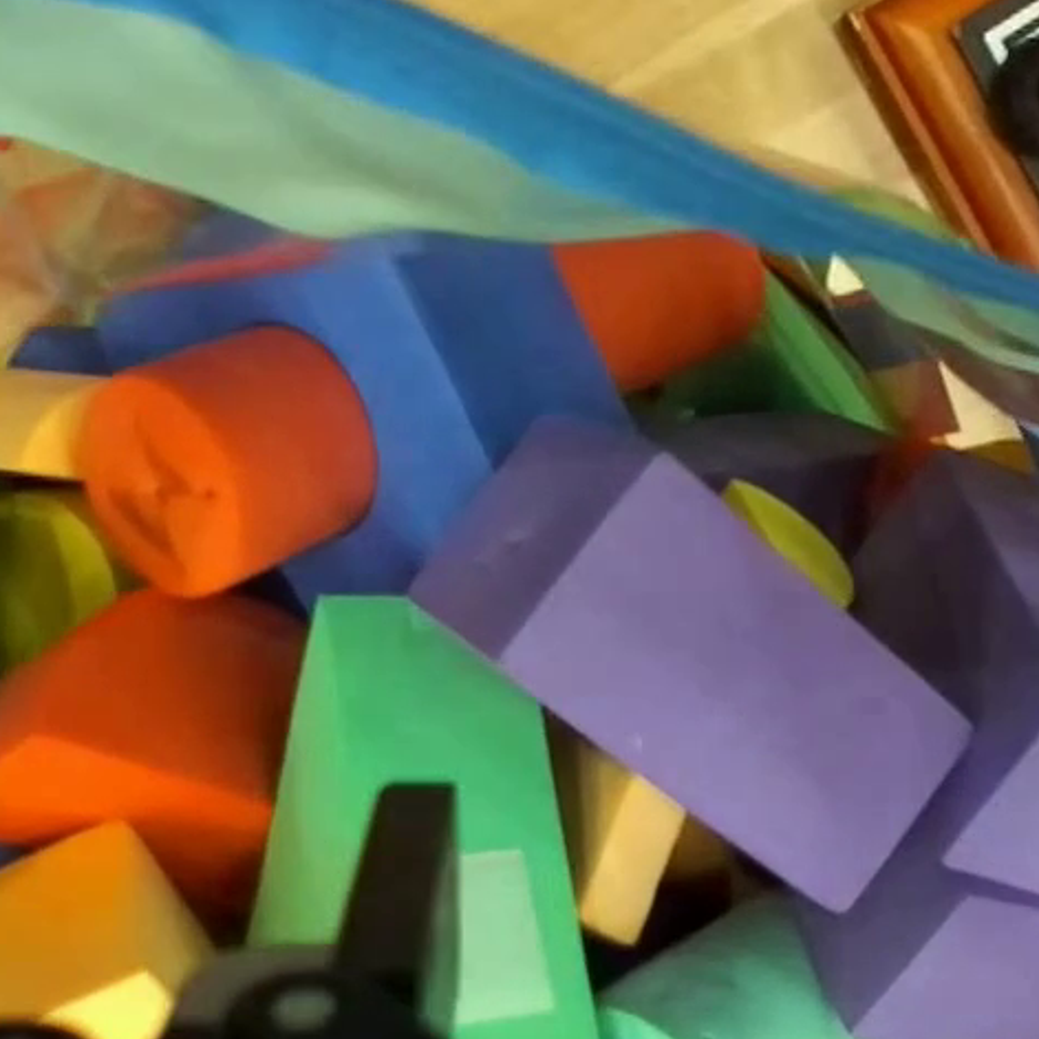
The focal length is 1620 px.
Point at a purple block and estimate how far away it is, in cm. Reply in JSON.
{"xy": [704, 658], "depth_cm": 22.7}
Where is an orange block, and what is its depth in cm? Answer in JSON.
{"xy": [54, 934], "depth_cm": 24.1}
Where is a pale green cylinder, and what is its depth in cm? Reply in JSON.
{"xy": [740, 1031], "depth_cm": 26.1}
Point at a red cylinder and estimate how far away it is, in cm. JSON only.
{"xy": [226, 459], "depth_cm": 24.0}
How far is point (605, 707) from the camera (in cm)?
22.3
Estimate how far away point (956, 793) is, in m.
0.25
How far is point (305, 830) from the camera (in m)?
0.25
